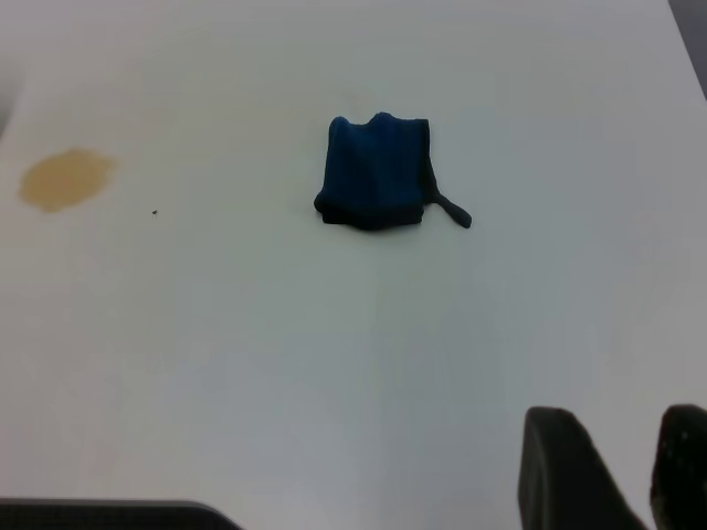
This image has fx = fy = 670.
lens-to-spot at (132,347) distance:
51.9 centimetres
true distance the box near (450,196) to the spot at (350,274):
Can't see any box
rag position in the image:
(377,173)
